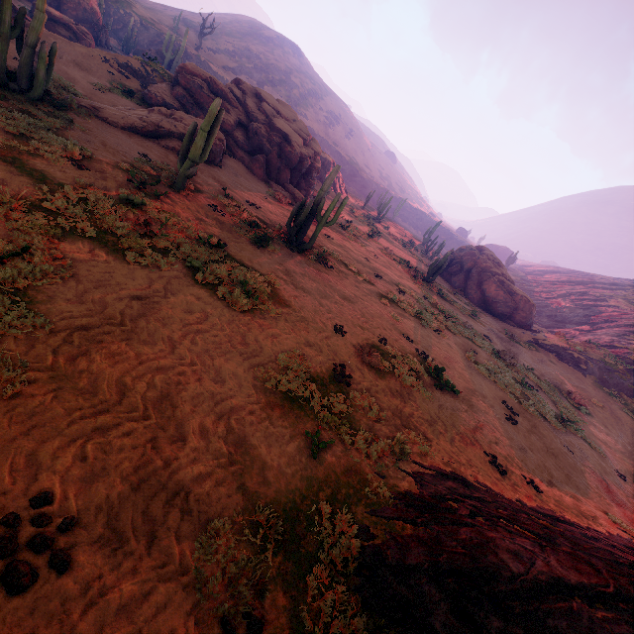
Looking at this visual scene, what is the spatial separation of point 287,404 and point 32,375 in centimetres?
394

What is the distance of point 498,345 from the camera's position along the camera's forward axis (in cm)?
2211

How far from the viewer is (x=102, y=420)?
4168 mm

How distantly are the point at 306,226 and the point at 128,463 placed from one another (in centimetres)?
1225

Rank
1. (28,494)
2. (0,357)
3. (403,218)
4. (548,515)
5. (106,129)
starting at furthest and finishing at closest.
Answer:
(403,218)
(106,129)
(548,515)
(0,357)
(28,494)

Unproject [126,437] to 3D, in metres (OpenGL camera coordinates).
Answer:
(-2.52, -1.59, -4.20)

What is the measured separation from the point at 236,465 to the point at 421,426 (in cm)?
541

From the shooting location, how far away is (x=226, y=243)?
1093 cm

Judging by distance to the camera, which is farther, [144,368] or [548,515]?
[548,515]

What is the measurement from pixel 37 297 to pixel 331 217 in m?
22.5

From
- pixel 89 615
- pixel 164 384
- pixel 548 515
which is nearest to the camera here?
pixel 89 615

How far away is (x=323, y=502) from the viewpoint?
494 centimetres

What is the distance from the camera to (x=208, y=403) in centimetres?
531

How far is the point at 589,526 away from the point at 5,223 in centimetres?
1474

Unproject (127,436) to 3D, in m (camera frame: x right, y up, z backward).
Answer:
(-2.52, -1.59, -4.22)

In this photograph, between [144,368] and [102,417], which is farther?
[144,368]

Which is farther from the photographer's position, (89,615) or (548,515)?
(548,515)

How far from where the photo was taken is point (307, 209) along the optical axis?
43.9ft

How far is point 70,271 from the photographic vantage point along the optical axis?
19.0ft

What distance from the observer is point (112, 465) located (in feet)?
12.6

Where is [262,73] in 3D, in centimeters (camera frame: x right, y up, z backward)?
(-1115, 4934, -6431)

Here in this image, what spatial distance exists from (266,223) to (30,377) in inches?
489

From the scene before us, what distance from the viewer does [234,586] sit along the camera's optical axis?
11.6 ft
